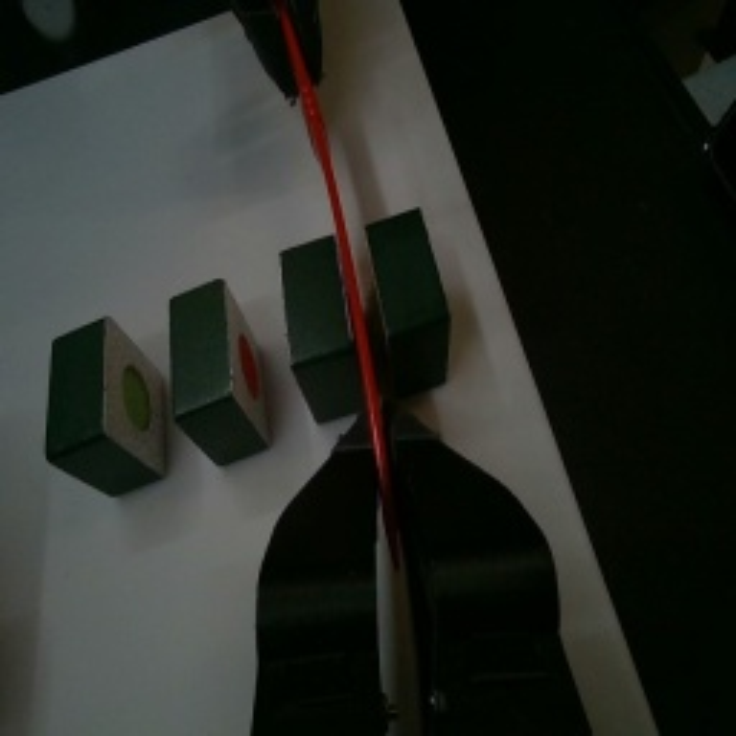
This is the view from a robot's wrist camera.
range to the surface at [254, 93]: 22.4 centimetres
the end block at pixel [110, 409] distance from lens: 13.5 centimetres
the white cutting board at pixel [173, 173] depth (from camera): 21.2 centimetres
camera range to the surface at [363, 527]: 8.3 centimetres
